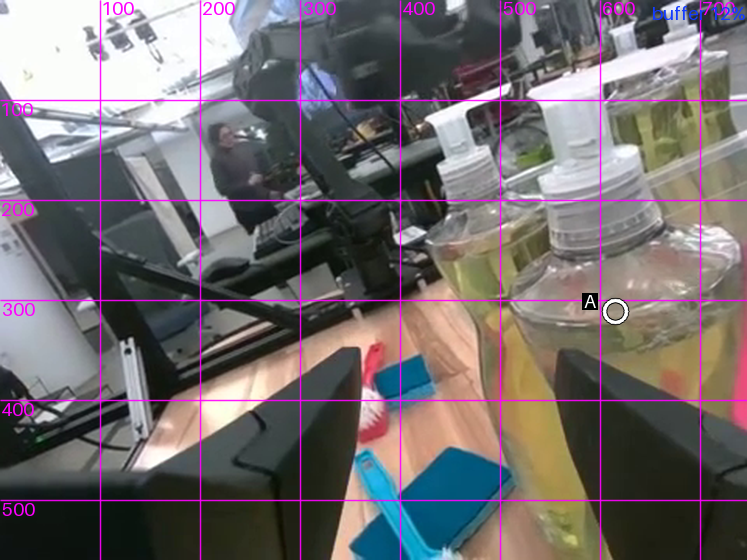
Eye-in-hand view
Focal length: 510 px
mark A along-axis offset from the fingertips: 1 inch
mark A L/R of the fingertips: right
